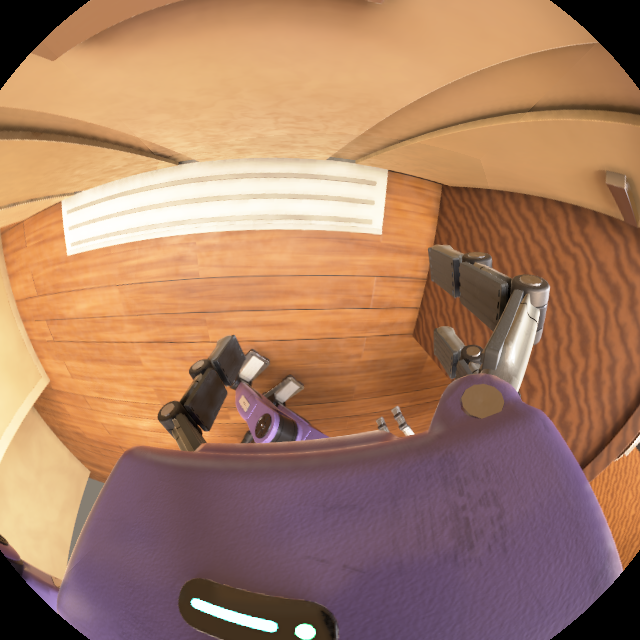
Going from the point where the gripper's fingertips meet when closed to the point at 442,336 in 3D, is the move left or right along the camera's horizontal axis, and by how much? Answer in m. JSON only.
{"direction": "right", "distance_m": 0.068}

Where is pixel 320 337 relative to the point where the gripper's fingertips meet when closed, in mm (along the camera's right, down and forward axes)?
(-6, 65, 790)

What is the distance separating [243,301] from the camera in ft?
2.654

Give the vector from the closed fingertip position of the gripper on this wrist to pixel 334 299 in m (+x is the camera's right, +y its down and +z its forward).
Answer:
(0.045, -0.079, 0.720)

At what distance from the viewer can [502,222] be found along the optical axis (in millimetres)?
481

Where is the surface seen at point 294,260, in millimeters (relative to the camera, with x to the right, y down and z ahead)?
(-85, -198, 772)

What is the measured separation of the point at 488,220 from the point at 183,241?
95.5 cm

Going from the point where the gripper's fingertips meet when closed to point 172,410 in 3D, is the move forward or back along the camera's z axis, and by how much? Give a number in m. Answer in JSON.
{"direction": "back", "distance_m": 0.057}

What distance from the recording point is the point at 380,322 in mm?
953

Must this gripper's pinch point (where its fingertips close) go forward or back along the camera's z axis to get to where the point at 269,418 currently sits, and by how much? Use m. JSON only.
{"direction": "forward", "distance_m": 0.372}

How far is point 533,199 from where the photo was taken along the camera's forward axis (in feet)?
1.182

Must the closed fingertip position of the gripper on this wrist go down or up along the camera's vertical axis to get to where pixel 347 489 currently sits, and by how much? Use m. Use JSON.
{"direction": "down", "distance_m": 0.016}

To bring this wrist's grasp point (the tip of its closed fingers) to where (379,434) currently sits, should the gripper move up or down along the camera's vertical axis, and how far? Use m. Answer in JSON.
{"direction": "down", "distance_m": 0.016}

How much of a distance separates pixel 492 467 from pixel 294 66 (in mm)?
258

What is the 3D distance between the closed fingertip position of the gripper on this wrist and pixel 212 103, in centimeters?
29.4

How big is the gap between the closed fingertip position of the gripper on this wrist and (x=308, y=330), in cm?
76.8

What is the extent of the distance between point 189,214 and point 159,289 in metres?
0.300

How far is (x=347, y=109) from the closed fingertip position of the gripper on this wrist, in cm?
27.9

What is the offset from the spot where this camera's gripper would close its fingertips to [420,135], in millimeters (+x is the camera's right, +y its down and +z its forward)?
(166, -323, 151)

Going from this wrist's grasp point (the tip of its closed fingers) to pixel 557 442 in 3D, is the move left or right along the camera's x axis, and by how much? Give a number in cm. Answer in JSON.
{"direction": "right", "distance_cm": 2.4}
